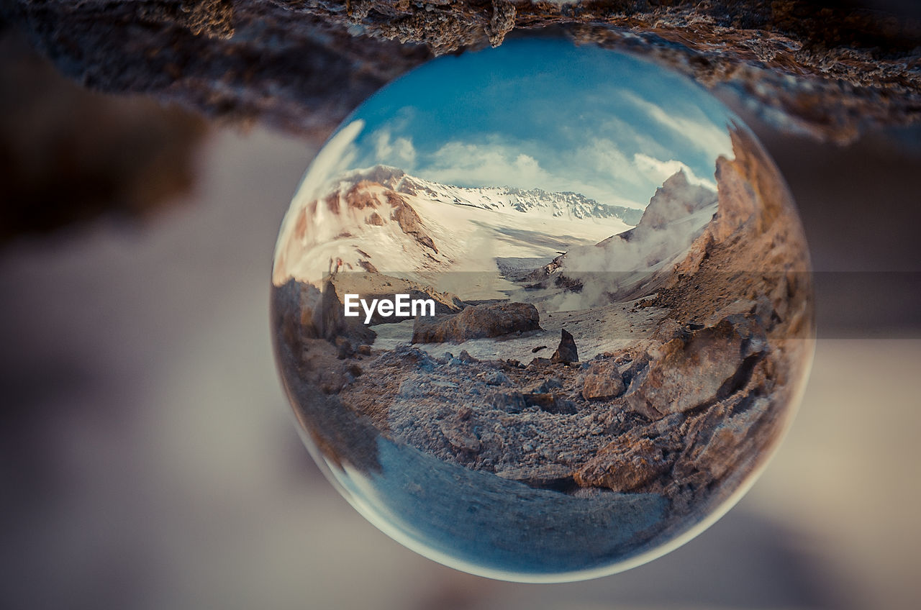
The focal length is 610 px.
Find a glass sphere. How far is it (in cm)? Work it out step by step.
Position in the image: (541, 308)
Edge pixels: (272, 290), (809, 327)
Size in pixels = sqrt((809 - 272)^2 + (327 - 290)^2) = 538 px
Real size: about 8.0 cm
Depth = focal length * real size / size in pixels = 610 * 8.0 / 538 = 9.1 cm
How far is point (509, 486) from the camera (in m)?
0.090
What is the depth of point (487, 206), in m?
0.085
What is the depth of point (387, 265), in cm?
8.8
